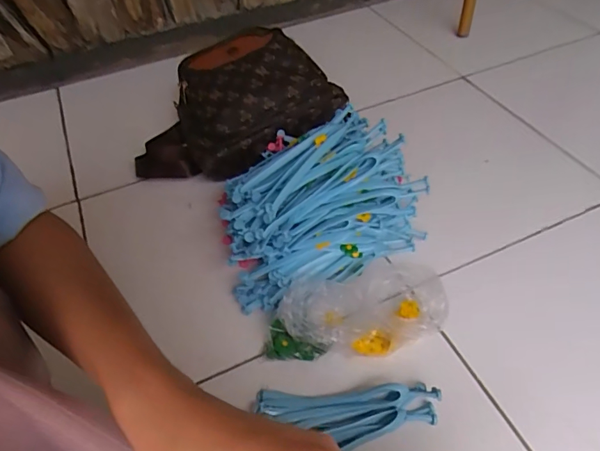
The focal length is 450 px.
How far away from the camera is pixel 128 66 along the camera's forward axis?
38.71 inches

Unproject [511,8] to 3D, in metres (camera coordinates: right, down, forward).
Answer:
(0.498, -0.510, 1.062)

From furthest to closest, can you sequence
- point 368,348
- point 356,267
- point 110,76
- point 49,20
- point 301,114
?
1. point 110,76
2. point 49,20
3. point 301,114
4. point 356,267
5. point 368,348

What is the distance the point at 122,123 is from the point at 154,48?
7.08 inches

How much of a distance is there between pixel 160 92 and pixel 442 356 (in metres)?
0.808

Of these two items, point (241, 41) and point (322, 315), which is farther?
point (241, 41)

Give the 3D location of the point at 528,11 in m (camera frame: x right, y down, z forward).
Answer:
(0.533, -0.500, 1.053)

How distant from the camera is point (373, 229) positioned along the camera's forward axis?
57.5cm

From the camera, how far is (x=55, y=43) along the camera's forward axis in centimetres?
90.5

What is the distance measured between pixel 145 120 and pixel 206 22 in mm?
257

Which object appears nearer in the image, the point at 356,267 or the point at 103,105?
the point at 356,267

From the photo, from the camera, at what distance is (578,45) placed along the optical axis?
0.998m

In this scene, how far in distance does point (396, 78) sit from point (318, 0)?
0.893ft

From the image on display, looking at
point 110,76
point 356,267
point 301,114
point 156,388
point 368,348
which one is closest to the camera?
point 156,388

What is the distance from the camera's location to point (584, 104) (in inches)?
36.88

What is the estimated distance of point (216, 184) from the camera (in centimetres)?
73.3

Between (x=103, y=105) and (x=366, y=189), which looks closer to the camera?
(x=366, y=189)

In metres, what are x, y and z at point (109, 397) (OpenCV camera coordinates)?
(-0.085, 0.077, 0.202)

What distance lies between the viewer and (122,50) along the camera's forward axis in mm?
964

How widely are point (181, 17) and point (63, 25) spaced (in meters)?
0.237

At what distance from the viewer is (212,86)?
2.310 ft

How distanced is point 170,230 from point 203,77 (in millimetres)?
251

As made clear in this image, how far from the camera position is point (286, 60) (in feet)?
2.335
